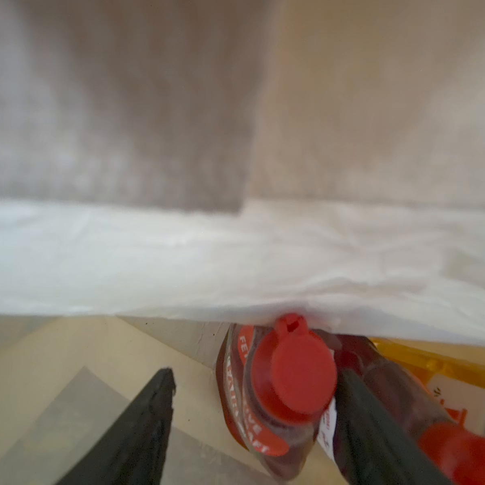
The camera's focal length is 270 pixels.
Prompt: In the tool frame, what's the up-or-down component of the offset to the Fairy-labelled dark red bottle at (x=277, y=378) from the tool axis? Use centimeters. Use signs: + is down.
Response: -1.8

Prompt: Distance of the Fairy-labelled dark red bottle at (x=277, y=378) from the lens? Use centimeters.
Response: 7.8

